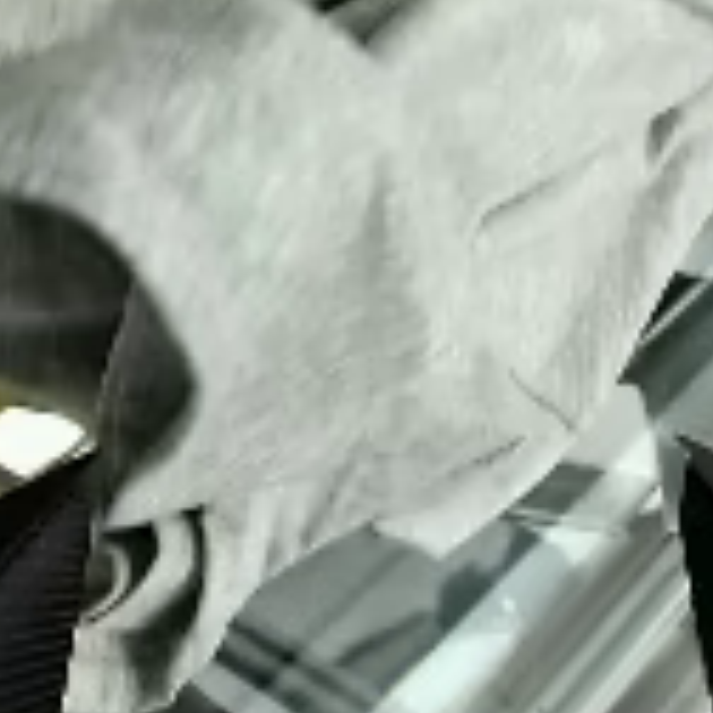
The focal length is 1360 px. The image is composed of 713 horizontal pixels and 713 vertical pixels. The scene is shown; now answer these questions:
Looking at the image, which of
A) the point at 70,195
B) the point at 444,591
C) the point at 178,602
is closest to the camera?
the point at 70,195

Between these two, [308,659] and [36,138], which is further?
[308,659]

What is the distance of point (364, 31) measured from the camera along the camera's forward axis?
0.945ft

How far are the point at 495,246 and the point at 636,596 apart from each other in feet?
0.906

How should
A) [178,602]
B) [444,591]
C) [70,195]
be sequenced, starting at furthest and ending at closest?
[444,591]
[178,602]
[70,195]

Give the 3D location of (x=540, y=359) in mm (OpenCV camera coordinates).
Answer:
(55, 1, 408)

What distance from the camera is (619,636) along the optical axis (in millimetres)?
579

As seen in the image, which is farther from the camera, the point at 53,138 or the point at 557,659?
the point at 557,659

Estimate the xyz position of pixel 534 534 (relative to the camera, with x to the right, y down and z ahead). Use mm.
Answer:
(64, 64, 494)

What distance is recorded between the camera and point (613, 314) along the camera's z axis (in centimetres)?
43.0

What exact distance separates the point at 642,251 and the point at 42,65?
24.8 cm

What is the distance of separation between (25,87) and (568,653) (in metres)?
0.400

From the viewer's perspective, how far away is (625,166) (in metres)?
0.412

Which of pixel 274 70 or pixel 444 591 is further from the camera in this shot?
pixel 444 591

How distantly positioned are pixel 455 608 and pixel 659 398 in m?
0.138

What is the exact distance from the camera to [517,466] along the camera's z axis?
413 mm

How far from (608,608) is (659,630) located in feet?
0.083

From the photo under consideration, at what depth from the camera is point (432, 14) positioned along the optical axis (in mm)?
293

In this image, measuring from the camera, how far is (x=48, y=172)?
0.734ft

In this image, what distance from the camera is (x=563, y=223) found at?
1.294ft

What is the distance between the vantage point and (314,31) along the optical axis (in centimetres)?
25.7

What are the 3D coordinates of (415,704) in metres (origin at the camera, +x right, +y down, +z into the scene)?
(0.020, 0.117, 0.464)

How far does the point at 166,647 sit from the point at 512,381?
0.131 metres
